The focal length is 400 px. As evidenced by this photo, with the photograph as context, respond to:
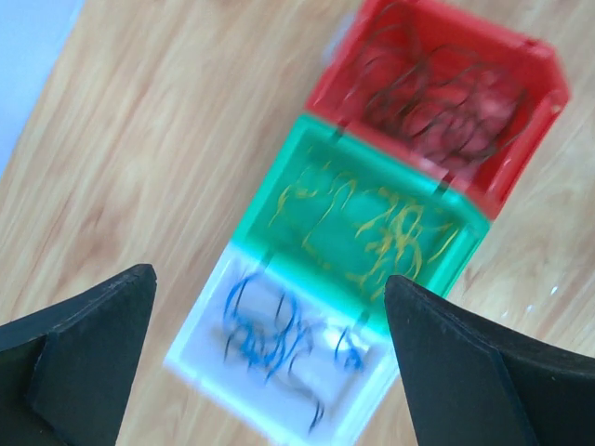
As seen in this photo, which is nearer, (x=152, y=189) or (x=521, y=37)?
(x=521, y=37)

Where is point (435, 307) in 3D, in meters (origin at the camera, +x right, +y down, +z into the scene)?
(0.036, 0.022, 0.108)

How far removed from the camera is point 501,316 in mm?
375

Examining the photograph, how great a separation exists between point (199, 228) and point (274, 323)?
0.125m

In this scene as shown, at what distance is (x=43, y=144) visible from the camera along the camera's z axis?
441 millimetres

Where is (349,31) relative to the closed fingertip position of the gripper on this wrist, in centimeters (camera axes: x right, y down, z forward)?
(5.1, -17.0, 16.9)

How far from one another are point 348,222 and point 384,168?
8.7 cm

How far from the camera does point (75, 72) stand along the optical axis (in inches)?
17.19

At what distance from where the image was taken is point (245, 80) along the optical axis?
41.0 cm

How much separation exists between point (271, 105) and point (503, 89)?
0.212 metres

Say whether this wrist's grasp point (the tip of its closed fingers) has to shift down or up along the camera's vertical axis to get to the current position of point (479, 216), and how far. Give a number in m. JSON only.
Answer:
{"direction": "up", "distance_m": 0.025}

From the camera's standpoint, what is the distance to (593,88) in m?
0.367

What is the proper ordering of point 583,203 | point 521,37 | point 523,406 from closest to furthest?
point 523,406 → point 521,37 → point 583,203

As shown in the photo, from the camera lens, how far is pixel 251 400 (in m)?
0.338

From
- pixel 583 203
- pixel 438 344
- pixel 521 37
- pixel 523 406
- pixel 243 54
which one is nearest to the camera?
pixel 523 406

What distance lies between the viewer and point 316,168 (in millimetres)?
391

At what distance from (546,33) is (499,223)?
0.174 metres

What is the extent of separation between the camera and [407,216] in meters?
0.372

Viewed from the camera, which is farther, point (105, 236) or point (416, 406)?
point (105, 236)

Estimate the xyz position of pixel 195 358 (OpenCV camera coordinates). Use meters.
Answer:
(-0.090, 0.119, 0.345)

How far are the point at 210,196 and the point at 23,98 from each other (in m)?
0.245

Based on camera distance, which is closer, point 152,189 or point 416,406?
point 416,406

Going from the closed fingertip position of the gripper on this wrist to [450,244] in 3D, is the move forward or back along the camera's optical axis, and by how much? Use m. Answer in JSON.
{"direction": "forward", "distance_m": 0.194}

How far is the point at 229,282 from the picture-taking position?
354 millimetres

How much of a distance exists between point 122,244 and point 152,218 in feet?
0.153

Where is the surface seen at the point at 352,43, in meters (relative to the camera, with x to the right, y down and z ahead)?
(0.043, -0.140, 0.318)

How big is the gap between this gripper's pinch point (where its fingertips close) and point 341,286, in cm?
20.0
